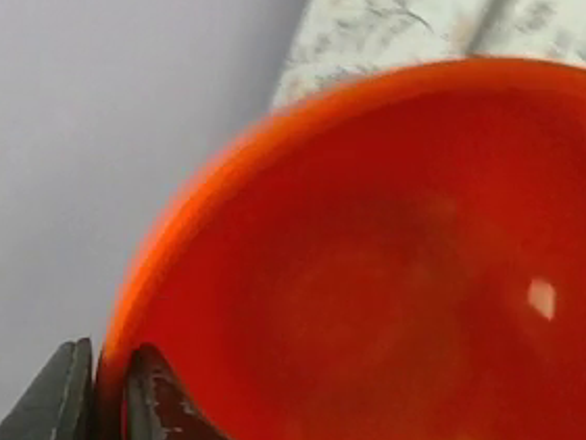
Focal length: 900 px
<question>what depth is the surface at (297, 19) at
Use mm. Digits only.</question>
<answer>798</answer>
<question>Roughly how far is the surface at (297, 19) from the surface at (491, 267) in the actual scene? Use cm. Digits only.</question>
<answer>63.8</answer>
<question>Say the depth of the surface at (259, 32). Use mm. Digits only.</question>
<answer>785</answer>
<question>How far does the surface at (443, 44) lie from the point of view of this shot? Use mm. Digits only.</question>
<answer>555</answer>
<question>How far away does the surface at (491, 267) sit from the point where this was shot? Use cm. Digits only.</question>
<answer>18.8</answer>
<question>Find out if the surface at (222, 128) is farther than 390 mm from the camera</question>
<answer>Yes</answer>
